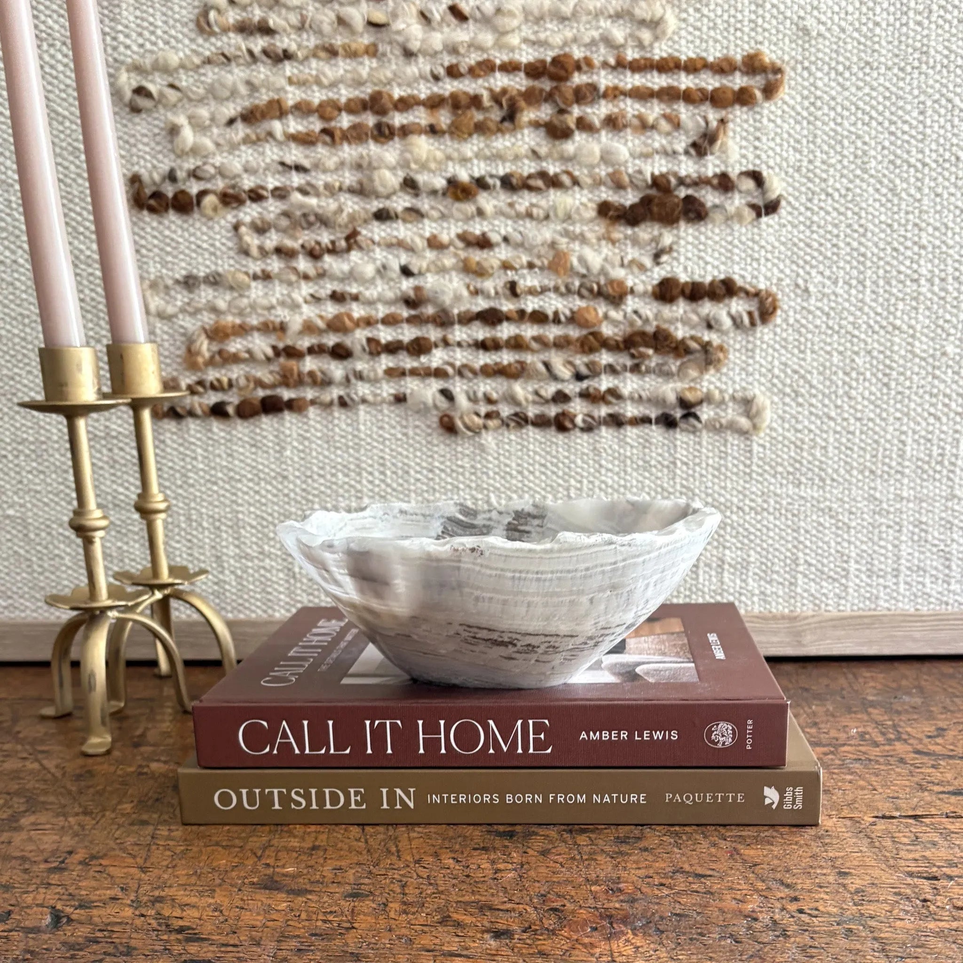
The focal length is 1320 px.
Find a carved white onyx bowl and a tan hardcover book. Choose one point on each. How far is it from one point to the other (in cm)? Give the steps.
Carved white onyx bowl: pixel (501, 579), depth ~ 58.7 cm
Tan hardcover book: pixel (510, 793), depth ~ 61.1 cm
Offset across the image ~ 10.1 cm
Depth offset = 61.1 - 58.7 = 2.4 cm
Distance = sqrt(offset across the image**2 + depth offset**2) = sqrt(10.1**2 + 2.4**2) = 10.4 cm
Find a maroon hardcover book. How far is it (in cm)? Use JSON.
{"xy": [564, 724], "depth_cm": 60.6}
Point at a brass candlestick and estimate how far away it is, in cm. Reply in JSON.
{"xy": [90, 527], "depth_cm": 68.7}
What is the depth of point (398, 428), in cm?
82.4
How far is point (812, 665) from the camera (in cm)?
82.4
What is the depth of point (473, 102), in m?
0.789
